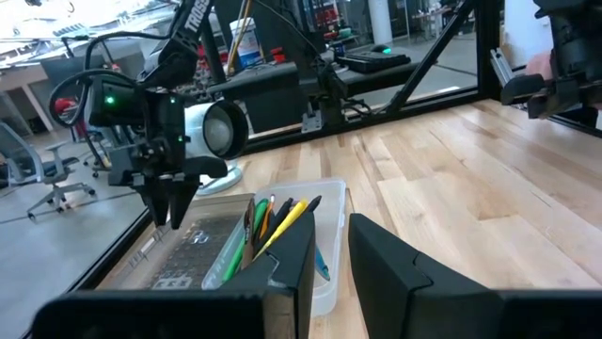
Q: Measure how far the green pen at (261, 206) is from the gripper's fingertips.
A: approximately 30.3 centimetres
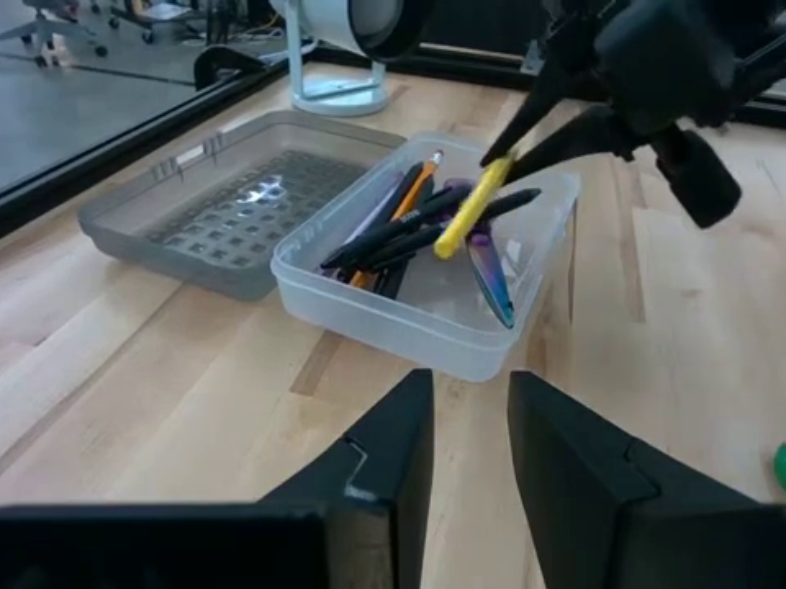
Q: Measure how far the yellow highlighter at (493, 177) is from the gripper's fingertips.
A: approximately 19.7 centimetres
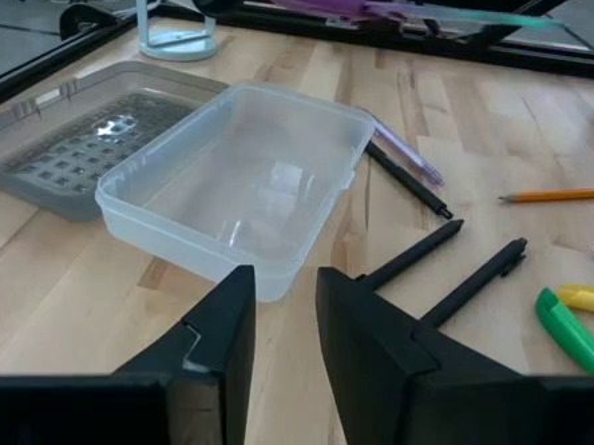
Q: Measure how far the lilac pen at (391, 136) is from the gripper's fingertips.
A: approximately 33.8 centimetres
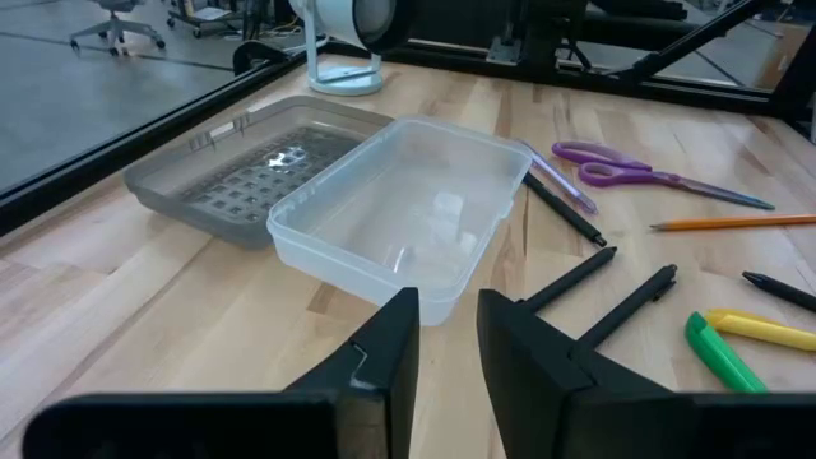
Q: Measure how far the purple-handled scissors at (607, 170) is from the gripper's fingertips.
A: approximately 37.4 centimetres
